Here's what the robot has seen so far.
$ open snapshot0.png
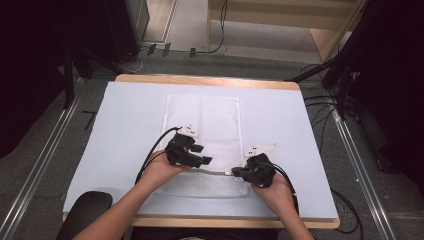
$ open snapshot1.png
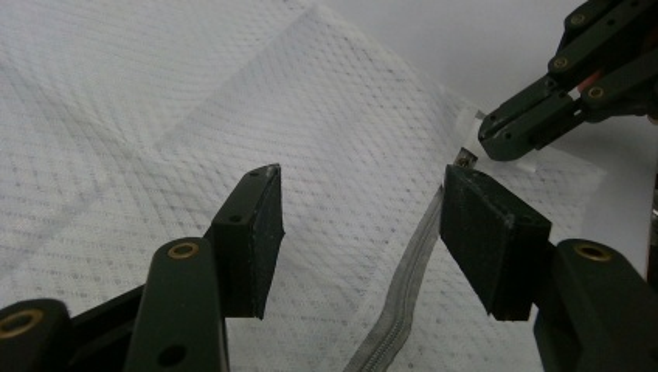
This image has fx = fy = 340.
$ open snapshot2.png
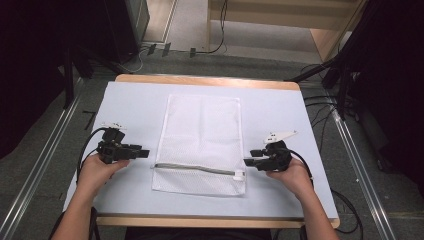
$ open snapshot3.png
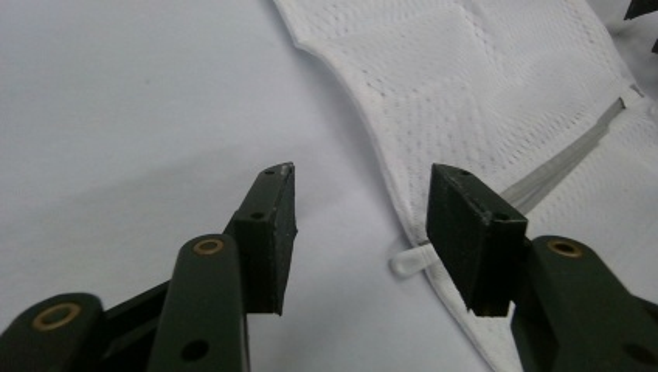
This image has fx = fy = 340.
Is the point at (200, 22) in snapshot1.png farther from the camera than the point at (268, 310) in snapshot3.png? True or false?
true

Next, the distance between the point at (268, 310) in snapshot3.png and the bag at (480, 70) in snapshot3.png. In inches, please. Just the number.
8.0

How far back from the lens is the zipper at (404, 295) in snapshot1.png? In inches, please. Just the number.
5.9

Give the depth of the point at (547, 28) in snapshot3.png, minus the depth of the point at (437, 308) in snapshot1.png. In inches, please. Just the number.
4.4

